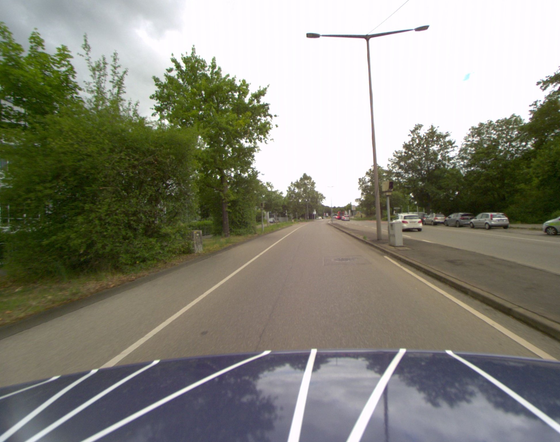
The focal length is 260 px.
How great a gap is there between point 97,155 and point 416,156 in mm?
40770

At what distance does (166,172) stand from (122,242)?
7.58ft

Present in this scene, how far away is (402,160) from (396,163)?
1.78 meters

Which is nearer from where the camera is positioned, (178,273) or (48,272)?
(48,272)

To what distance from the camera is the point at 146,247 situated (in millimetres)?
8456

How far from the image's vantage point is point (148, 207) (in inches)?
346

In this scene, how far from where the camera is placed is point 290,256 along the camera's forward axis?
11.0m

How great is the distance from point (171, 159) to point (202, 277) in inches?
156

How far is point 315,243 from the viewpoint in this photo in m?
16.4

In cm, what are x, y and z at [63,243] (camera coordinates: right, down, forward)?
(-461, 49, 640)

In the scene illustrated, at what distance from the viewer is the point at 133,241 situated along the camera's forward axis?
27.4 ft

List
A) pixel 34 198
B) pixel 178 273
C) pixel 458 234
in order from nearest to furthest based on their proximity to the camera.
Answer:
pixel 34 198 → pixel 178 273 → pixel 458 234

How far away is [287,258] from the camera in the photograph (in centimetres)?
1059

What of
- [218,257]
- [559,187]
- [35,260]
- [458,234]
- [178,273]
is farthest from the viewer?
[559,187]

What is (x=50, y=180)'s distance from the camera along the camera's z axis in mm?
6236

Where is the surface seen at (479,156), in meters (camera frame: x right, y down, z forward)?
(27.11, -8.72, 32.06)

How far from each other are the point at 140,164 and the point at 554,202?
137 feet

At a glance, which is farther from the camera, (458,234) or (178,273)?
(458,234)

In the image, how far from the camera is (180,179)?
9618mm

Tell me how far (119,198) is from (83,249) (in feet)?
4.63

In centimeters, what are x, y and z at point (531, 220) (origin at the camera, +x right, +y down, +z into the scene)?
(2946, -5, 2689)

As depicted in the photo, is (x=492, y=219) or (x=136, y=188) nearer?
(x=136, y=188)

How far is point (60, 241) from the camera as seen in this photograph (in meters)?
6.53
